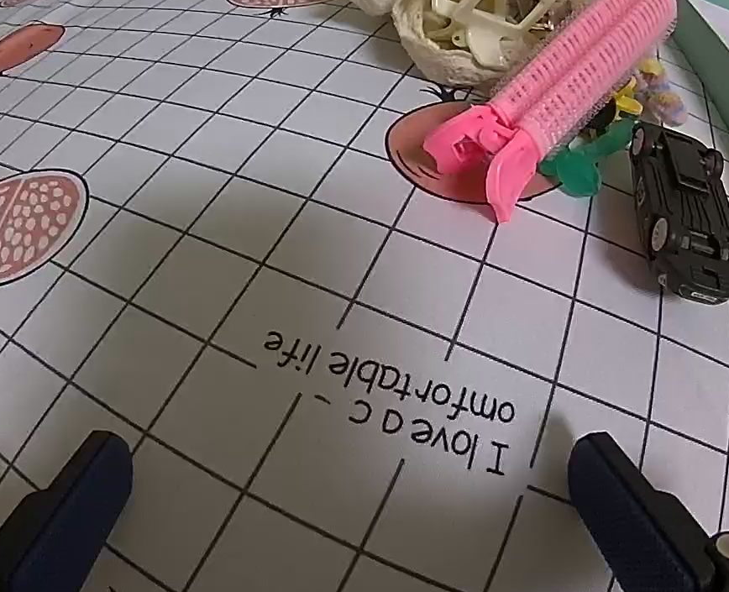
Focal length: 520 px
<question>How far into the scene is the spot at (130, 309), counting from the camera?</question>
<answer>Roughly 133 mm.</answer>
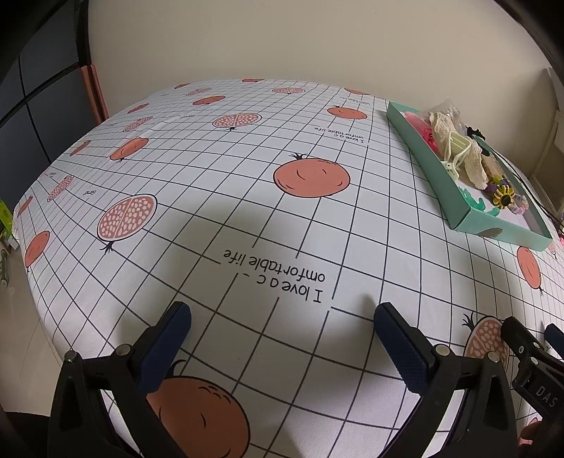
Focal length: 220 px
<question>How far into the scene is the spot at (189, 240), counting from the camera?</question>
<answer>Roughly 141 mm.</answer>
